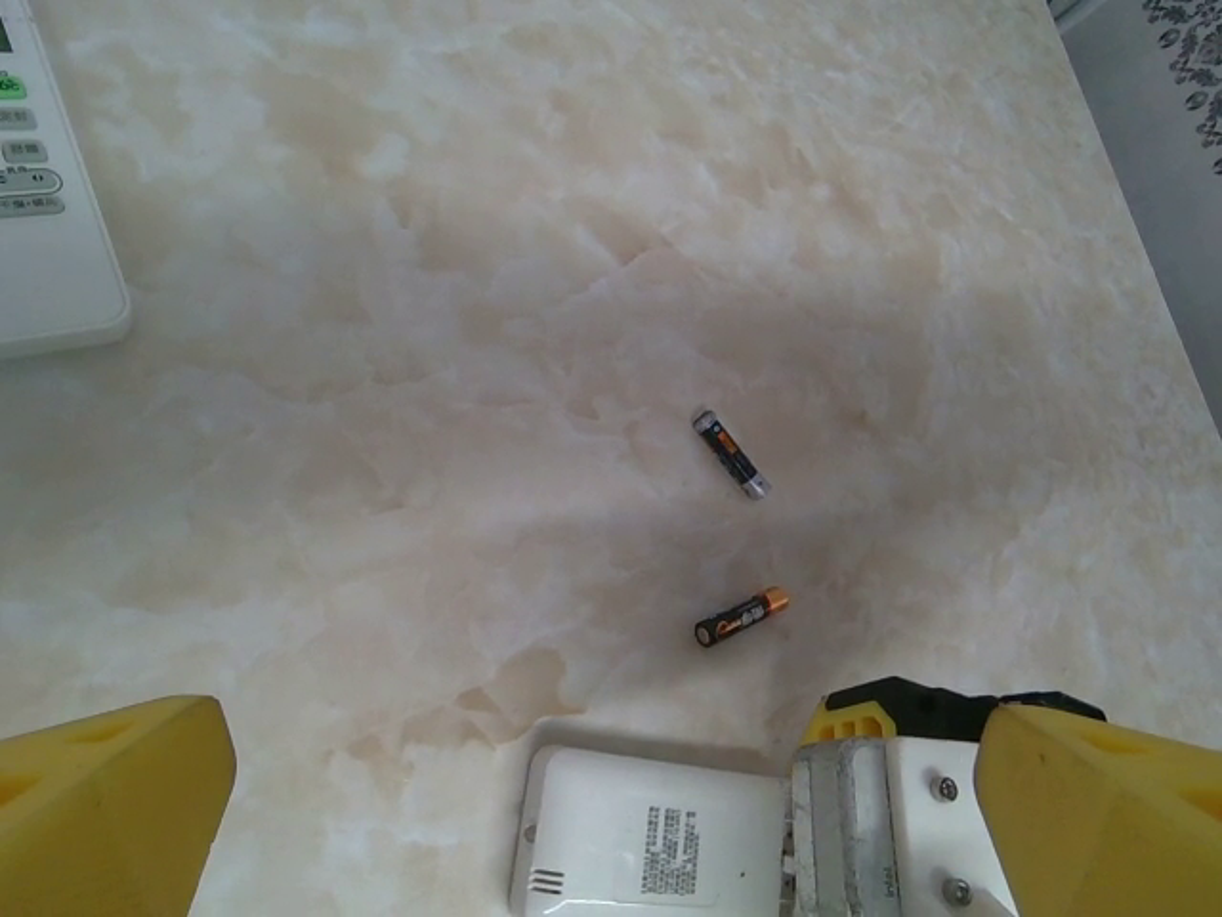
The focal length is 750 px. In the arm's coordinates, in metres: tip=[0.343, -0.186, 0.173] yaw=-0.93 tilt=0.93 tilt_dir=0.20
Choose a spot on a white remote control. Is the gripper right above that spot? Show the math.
White remote control: pixel (62, 281)
Going straight down, the gripper lands at: (340, 741)
Error right in the image ≈ -0.094 m
Error up in the image ≈ 0.120 m
Image right, in the arm's axes = (cos(yaw), sin(yaw)) = (cos(-0.93), sin(-0.93)) = (0.598, -0.802)
Image up, in the arm's axes = (-sin(yaw), cos(yaw)) = (0.802, 0.598)
Move = error right · image right + error up · image up = -0.094 · (0.598, -0.802) + 0.120 · (0.802, 0.598) = (0.040, 0.147) m
New position = tip + move = (0.343, -0.186) + (0.040, 0.147) = (0.383, -0.039) m
Distance to move = √(0.040² + 0.147²) = 0.152 m
Lined up (within 0.02 m)? 0.152 ≥ 0.02, so no
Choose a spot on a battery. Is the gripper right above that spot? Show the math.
Battery: pixel (766, 602)
Going straight down, the gripper lands at: (340, 741)
Error right in the image ≈ 0.156 m
Error up in the image ≈ 0.053 m
Image right, in the arm's axes = (cos(yaw), sin(yaw)) = (cos(-0.93), sin(-0.93)) = (0.598, -0.802)
Image up, in the arm's axes = (-sin(yaw), cos(yaw)) = (0.802, 0.598)
Move = error right · image right + error up · image up = 0.156 · (0.598, -0.802) + 0.053 · (0.802, 0.598) = (0.136, -0.093) m
New position = tip + move = (0.343, -0.186) + (0.136, -0.093) = (0.479, -0.279) m
Distance to move = √(0.136² + (-0.093)²) = 0.165 m
Lined up (within 0.02 m)? 0.165 ≥ 0.02, so no
